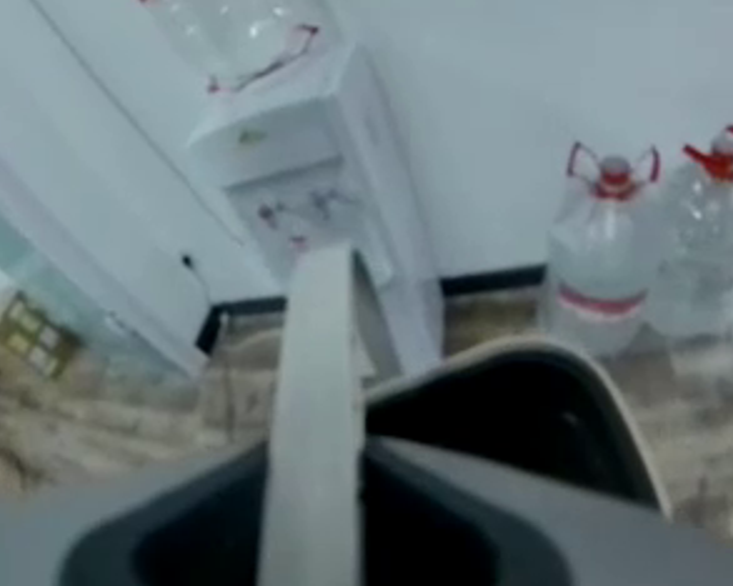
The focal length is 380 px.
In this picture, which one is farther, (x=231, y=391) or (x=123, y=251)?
(x=231, y=391)

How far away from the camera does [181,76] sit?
2.220 feet

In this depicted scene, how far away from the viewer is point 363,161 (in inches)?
21.60

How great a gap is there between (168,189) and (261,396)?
698 mm

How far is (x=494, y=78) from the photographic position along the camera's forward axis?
0.654 metres

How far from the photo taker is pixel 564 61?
0.603 meters

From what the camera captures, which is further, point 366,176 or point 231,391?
point 231,391

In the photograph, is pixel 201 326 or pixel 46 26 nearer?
pixel 46 26

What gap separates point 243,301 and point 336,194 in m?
0.857

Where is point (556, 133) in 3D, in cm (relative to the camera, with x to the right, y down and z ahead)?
(40.4, -32.3, 71.7)

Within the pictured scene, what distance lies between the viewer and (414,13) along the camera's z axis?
58.1 cm

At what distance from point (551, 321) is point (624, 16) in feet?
2.260

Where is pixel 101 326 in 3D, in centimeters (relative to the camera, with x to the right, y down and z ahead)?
(-92.8, 13.5, 113.5)

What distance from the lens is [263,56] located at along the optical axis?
533 millimetres

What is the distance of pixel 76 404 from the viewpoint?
1380 mm

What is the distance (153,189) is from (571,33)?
1.082 meters

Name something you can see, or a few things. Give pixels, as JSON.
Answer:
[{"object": "handle", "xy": [311, 457]}]

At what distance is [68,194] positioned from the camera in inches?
33.27
